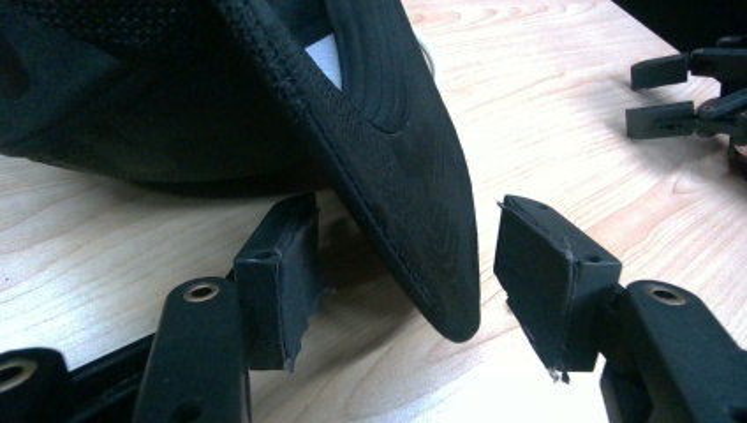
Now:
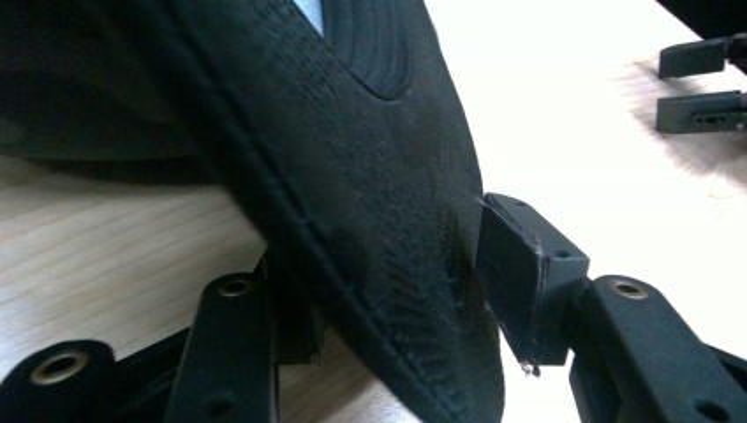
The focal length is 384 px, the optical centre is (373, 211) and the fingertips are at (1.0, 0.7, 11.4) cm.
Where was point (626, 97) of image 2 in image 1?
[599, 109]
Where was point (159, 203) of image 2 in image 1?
[228, 210]
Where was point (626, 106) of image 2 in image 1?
[599, 117]
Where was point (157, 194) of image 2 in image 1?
[225, 204]
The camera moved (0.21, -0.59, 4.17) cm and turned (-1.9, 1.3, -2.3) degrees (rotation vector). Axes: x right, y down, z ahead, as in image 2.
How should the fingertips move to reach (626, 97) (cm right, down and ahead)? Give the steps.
In image 1: (599, 109)
Lens distortion: small
With the camera's turn undone = (599, 109) rotated by (1.9, -1.3, 2.3) degrees = (594, 106)
Shift in x = 594 - 626 = -32 px
Pixels from centre = 594 - 373 = 221 px
Depth = (focal length * move right - pixels from centre * move ahead) / shift = (384 * 0.21 - 221 * 4.17) / (-32) = (80.64 - 921.57) / (-32) = -840.93 / (-32) = 26.3 cm
Right of the camera ~ 17.5 cm
Down from the camera ~ -7.9 cm
From the fingertips = (right, down, depth) - fingertips = (17.5, -7.9, 26.3) - (1.0, 0.7, 11.4) = (16.5, -8.6, 14.9) cm
Between the fingers? no
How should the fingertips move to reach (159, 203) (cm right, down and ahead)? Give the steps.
In image 1: (228, 210)
Lens distortion: small
With the camera's turn undone = (228, 210) rotated by (1.9, -1.3, 2.3) degrees = (218, 191)
Shift in x = 218 - 159 = 59 px
Pixels from centre = 218 - 373 = -155 px
Depth = (focal length * move right - pixels from centre * move ahead) / shift = (384 * 0.21 - (-155) * 4.17) / 59 = (80.64 - (-646.35)) / 59 = 726.99 / 59 = 12.3 cm
Right of the camera = (x - centre x) * depth / focal length = (159 - 373) * 12.3 / 384 = -6.9 cm
Down from the camera = (y - centre y) * depth / focal length = (203 - 211) * 12.3 / 384 = -0.3 cm
From the fingertips = (right, down, depth) - fingertips = (-6.9, -0.3, 12.3) - (1.0, 0.7, 11.4) = (-7.9, -1.0, 0.9) cm
Between the fingers? no
